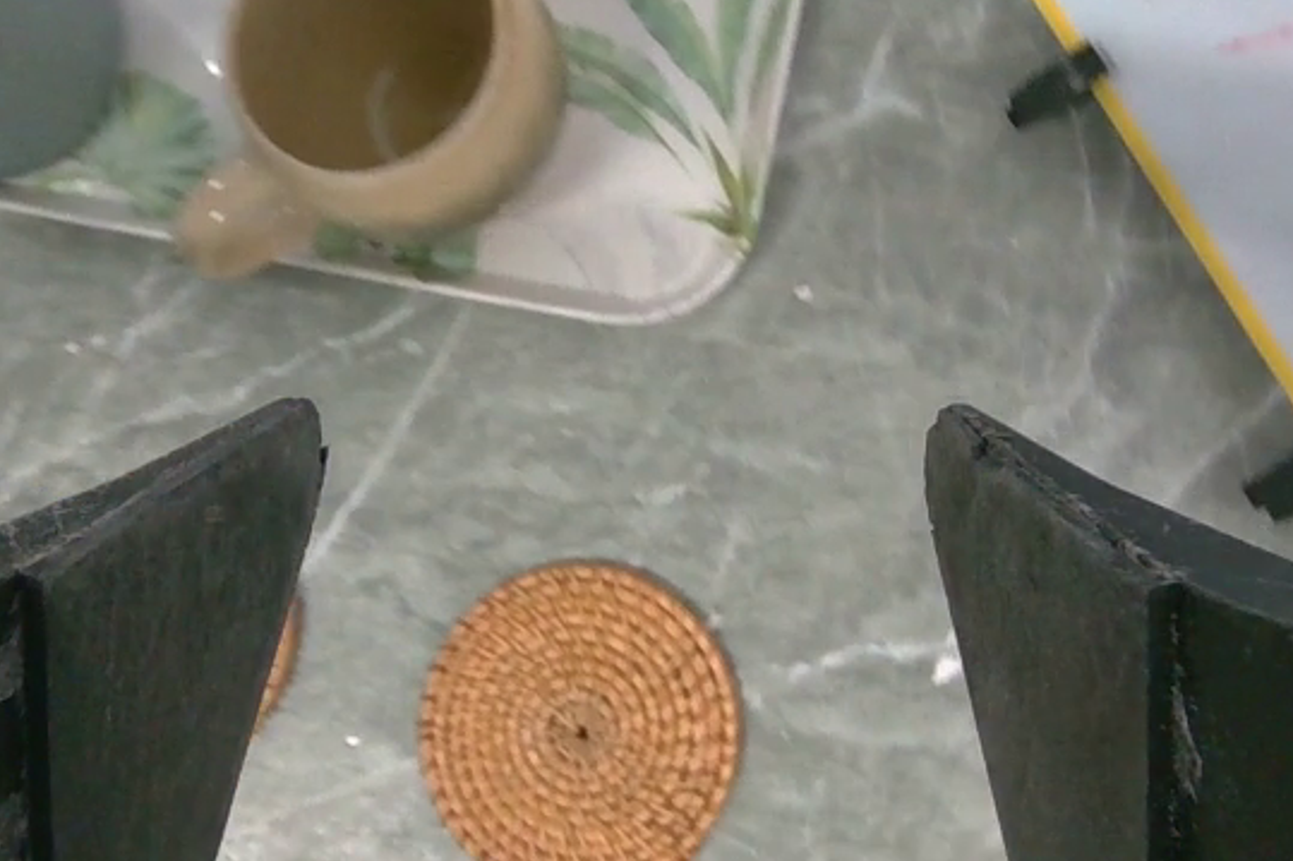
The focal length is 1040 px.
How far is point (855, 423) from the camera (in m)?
0.359
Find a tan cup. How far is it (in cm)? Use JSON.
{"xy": [392, 37], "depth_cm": 35.8}
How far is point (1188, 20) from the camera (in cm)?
32.0
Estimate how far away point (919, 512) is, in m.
0.352
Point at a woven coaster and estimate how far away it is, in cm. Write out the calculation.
Pixel: (581, 706)
Edge pixels: (421, 719), (740, 719)
Size in pixels = 740 - 421 = 319 px
True size ~ 10.8 cm
Depth = focal length * true size / size in pixels = 1040 * 10.8 / 319 = 35.2 cm
